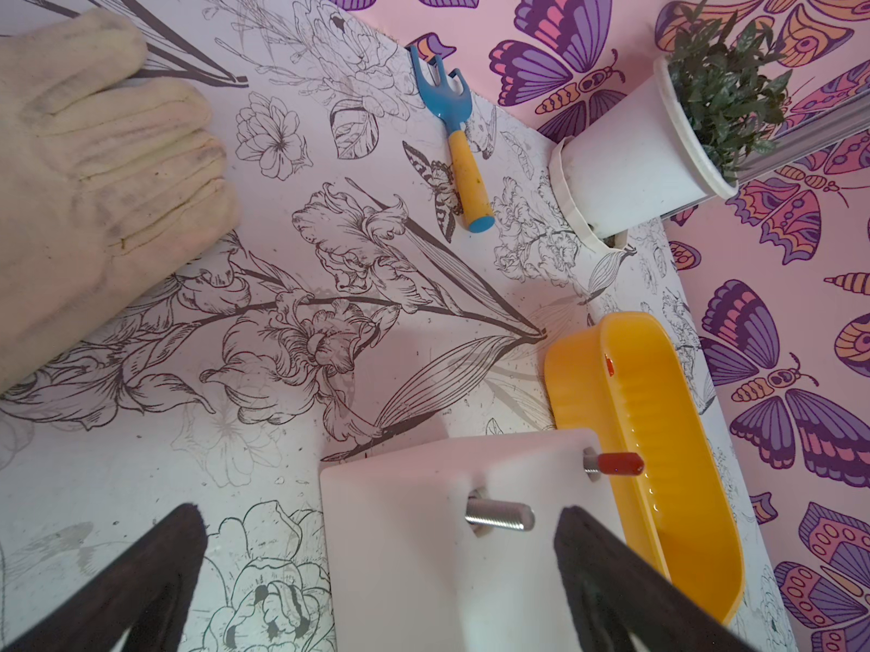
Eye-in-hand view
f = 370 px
| the glove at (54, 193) left-right relation to gripper | left |
| end effector tip to the yellow handle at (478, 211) distance | 298mm |
| the glove forward separation from the fingertips along the tool axis | 118mm |
